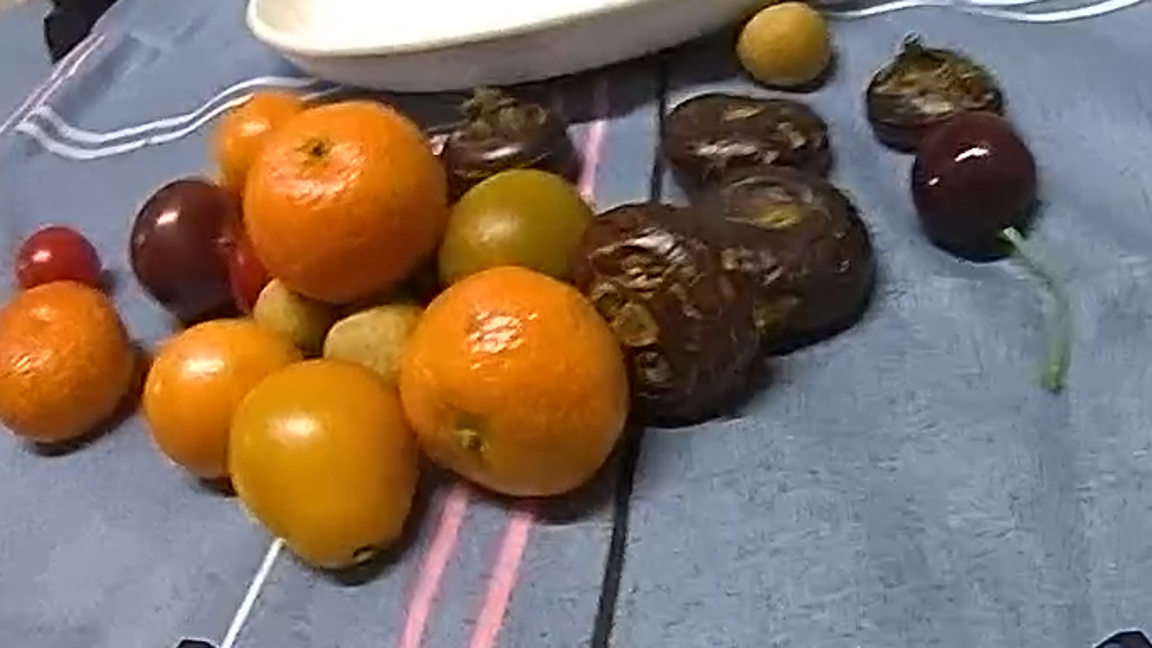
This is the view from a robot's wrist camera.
Operator: In the picture, is the orange at <508, 367> further left or further right than the red cherry tomato at <51, 253>?
Robot: Right
Operator: Is the orange at <508, 367> down or up from the red cherry tomato at <51, 253>, going by the image?
Robot: Down
Operator: Is the orange at <508, 367> narrow enough to fit in the gripper, which opens to 0.02 m? Yes or no?
Robot: No
Operator: Is the orange at <508, 367> a place that the red cherry tomato at <51, 253> reaches by moving closer to the camera or farther from the camera?
Robot: Closer
